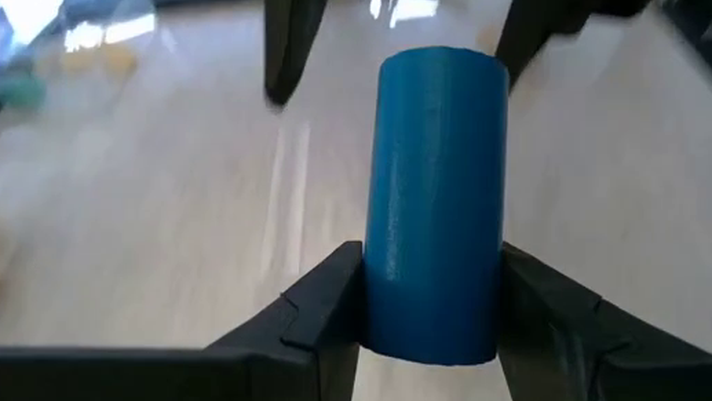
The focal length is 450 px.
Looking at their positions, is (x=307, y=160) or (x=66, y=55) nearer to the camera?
(x=307, y=160)

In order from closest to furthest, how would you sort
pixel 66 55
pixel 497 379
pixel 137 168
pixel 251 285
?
pixel 497 379
pixel 251 285
pixel 137 168
pixel 66 55

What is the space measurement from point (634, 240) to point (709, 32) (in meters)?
0.50

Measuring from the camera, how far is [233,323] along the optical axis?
0.978 ft

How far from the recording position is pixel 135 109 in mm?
468

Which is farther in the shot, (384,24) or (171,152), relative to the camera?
(384,24)

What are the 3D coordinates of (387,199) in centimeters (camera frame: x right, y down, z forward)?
(0.6, 0.0, 8.9)

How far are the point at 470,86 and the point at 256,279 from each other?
0.851 ft

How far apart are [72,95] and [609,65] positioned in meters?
0.55

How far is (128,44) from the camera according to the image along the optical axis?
1.698 ft

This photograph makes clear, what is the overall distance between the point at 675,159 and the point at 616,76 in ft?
0.35

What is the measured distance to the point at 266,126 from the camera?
422mm

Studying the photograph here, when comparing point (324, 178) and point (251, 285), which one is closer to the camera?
point (251, 285)

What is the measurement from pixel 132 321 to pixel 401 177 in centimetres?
28.8

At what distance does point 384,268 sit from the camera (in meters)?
0.09

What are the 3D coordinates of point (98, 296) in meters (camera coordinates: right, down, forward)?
(-0.185, 0.069, 0.326)

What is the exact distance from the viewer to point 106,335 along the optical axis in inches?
12.03

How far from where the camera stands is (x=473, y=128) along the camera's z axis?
0.283 feet

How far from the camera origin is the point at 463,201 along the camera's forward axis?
0.278 ft

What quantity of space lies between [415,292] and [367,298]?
12mm

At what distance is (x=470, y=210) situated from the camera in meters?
0.09

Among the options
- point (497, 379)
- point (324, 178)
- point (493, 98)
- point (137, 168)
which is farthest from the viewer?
point (137, 168)

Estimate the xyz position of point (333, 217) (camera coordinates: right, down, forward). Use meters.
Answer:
(-0.017, 0.012, 0.342)
